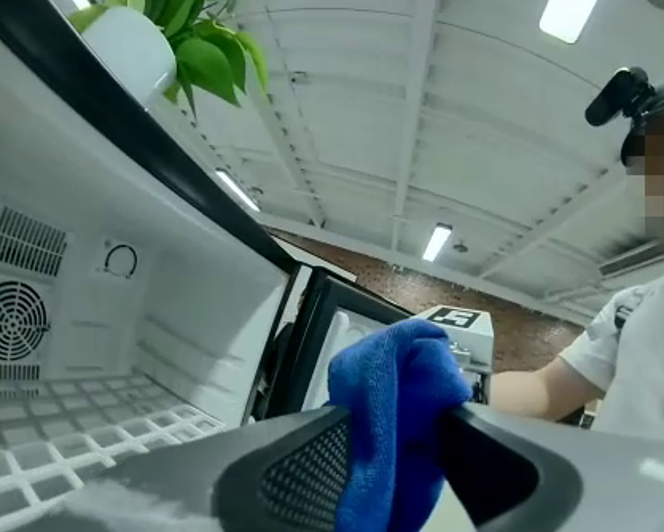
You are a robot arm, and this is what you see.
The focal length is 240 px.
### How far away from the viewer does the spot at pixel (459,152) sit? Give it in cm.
Depth: 192 cm.

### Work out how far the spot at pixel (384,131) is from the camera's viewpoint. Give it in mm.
2124 mm from the camera.

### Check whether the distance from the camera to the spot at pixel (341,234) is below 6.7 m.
Yep

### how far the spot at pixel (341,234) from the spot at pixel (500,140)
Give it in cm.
It comes to 342 cm.

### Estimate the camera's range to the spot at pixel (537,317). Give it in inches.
It's about 133 in away.

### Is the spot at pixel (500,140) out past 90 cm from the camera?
Yep

